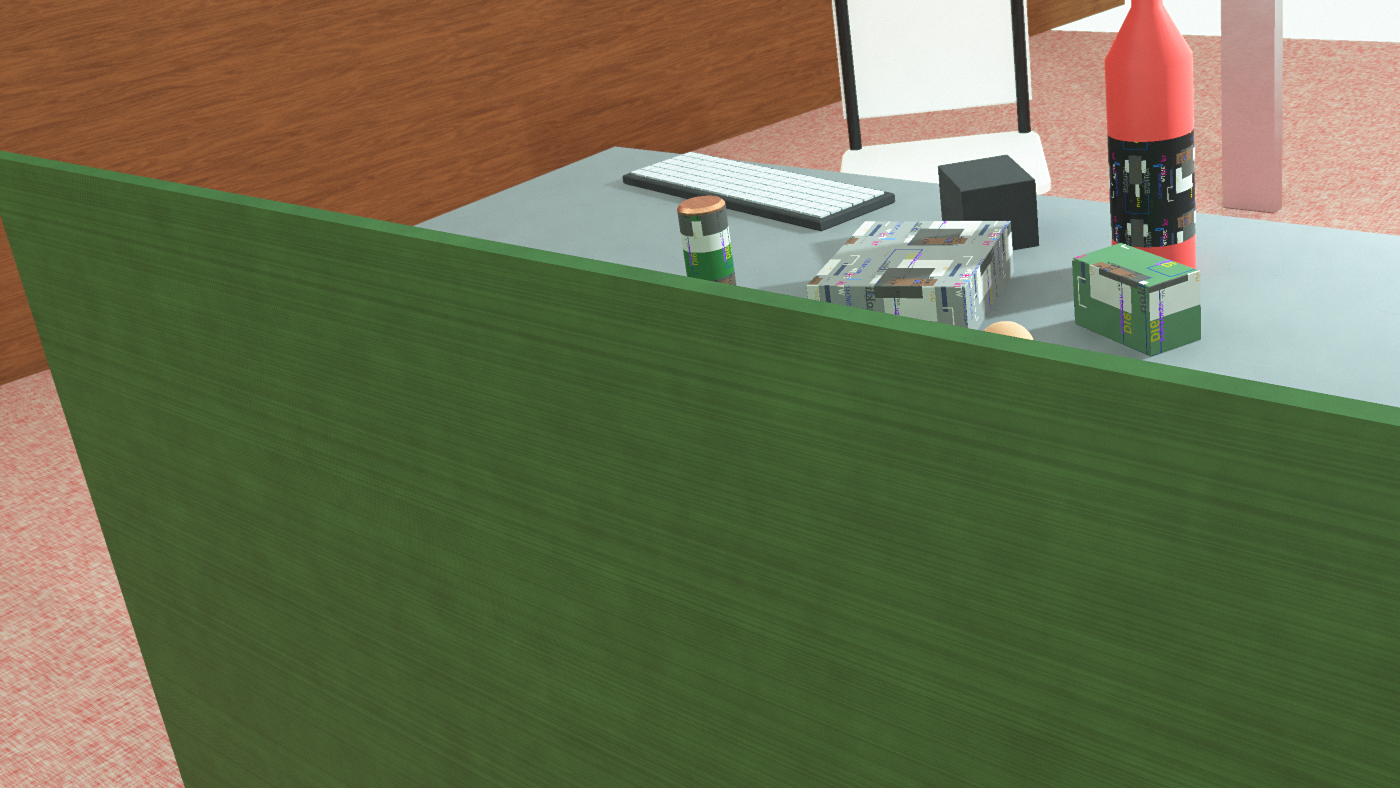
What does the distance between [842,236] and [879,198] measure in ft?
0.36

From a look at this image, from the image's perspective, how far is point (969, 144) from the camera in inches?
142.18

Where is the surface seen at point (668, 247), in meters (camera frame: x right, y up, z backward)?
(-0.040, 0.187, -2.063)

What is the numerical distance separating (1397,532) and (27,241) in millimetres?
1565

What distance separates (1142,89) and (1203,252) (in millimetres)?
235

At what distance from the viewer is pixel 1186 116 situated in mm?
1663

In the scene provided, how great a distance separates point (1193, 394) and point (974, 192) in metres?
1.01

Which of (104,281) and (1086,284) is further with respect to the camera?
(104,281)

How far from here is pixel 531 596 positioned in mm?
1405

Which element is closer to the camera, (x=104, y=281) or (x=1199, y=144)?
(x=104, y=281)

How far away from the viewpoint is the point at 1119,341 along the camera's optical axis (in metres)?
1.59

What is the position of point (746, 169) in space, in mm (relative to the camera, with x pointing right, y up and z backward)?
(66, 317, -2283)

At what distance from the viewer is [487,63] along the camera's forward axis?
5.10m

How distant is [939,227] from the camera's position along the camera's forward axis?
5.892 feet

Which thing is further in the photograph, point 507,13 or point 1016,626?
point 507,13

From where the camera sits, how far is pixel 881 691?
113.2 centimetres

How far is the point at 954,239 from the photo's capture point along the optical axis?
175.2 cm
